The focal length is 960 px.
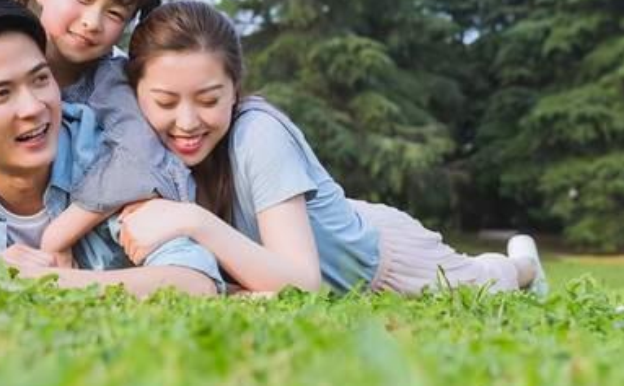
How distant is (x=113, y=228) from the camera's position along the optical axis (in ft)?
10.7

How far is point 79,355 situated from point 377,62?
20.1 metres

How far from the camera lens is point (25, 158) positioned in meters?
3.13

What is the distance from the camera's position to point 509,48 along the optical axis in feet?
82.6

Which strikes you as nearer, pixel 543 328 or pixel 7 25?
pixel 543 328

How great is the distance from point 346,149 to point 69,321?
62.2ft

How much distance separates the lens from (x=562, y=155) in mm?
24055

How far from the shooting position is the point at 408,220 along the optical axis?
465 centimetres

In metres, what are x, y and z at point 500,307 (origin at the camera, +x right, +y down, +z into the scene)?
(0.47, 0.29, 2.46)

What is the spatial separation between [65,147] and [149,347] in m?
2.29

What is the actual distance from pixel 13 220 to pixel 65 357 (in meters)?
2.27

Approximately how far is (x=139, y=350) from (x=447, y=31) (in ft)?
81.2

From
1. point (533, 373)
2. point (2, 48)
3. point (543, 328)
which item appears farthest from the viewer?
point (2, 48)

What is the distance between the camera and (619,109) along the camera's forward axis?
75.7 ft

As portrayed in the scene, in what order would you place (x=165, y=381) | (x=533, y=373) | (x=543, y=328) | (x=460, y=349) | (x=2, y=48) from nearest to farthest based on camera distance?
(x=165, y=381) → (x=533, y=373) → (x=460, y=349) → (x=543, y=328) → (x=2, y=48)

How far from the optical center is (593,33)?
24.1 meters

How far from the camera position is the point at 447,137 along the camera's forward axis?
2247 cm

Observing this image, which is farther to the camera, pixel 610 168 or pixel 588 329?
pixel 610 168

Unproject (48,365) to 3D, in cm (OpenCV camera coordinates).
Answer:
(-28, 18, 100)

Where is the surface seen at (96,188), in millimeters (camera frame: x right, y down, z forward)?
(-723, -16, 3194)

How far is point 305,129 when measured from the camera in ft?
66.3

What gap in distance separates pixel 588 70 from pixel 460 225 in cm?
505

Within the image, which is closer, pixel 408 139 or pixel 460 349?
pixel 460 349
